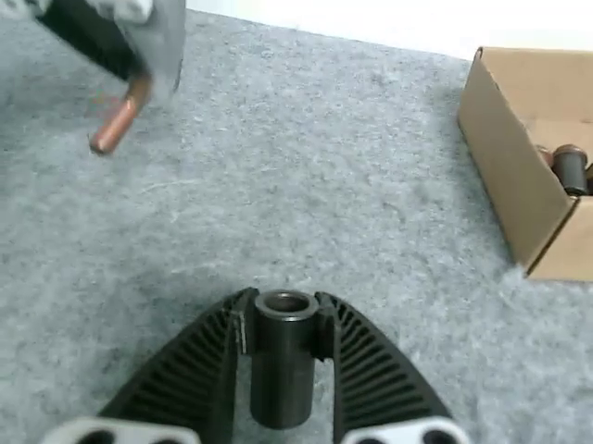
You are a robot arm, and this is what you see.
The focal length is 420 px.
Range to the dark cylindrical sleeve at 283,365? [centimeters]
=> 11.1
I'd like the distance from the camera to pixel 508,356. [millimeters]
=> 178
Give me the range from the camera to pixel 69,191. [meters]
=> 0.235
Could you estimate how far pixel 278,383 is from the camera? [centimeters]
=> 11.3
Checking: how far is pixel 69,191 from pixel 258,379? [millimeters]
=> 179
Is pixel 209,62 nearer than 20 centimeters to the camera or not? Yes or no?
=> No
